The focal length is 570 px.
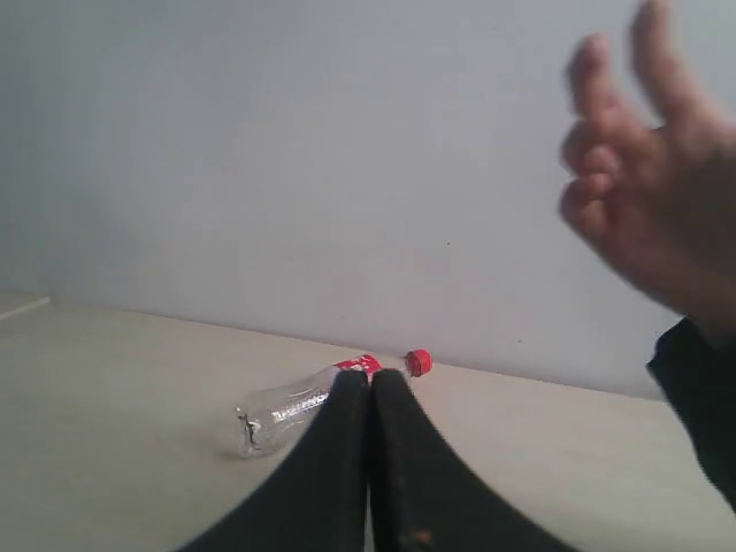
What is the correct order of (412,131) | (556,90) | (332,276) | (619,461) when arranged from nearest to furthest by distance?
(619,461) < (556,90) < (412,131) < (332,276)

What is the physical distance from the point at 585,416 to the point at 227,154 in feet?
1.88

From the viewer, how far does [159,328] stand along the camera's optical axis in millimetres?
901

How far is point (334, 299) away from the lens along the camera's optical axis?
81.2 cm

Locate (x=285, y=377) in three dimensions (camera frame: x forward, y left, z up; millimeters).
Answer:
(735, 104, -161)

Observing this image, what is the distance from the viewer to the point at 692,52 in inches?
21.48

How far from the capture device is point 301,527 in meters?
0.06

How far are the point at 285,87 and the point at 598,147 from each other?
1.801 ft

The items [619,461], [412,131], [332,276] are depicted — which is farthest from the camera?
[332,276]

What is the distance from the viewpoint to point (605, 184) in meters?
0.26

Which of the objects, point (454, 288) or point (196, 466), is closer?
point (196, 466)

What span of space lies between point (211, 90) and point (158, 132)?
0.12 m

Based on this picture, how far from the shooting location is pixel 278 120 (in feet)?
2.48

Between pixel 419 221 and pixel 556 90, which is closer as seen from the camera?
pixel 556 90

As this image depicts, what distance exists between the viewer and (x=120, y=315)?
0.96 metres

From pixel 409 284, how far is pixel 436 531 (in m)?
0.69

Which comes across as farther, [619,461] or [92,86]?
[92,86]

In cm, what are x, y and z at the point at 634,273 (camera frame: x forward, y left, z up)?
(25.9, -12.2, -0.9)

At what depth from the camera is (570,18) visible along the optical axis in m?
0.58

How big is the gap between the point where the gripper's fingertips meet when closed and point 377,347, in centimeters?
69.5

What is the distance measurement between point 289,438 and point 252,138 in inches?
15.98

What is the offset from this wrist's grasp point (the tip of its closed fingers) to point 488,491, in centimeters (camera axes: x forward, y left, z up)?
(-4.5, -1.5, 0.2)

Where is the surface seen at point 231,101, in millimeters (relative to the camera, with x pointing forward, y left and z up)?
(776, 183, 207)

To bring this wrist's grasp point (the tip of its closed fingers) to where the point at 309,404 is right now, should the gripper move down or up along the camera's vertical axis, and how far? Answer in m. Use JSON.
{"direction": "down", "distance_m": 0.127}

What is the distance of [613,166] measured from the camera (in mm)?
258

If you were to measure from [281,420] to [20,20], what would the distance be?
75.6cm

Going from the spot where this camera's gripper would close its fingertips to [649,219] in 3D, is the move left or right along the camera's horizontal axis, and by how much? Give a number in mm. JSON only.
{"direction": "right", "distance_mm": 123}
